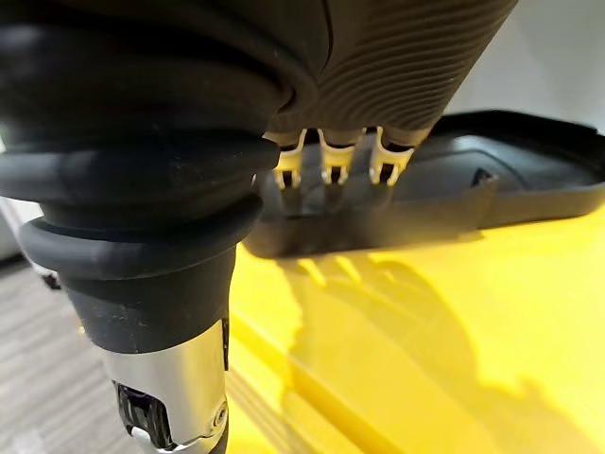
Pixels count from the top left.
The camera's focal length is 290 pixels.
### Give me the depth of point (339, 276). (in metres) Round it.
Point (339, 276) has a depth from the camera of 0.17 m.

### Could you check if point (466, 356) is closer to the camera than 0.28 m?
yep

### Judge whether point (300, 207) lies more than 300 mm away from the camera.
nope

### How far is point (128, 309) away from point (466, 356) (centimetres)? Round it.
Point (128, 309) and point (466, 356) are 14 cm apart.

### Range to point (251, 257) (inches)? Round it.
Point (251, 257) has a depth from the camera of 8 in.

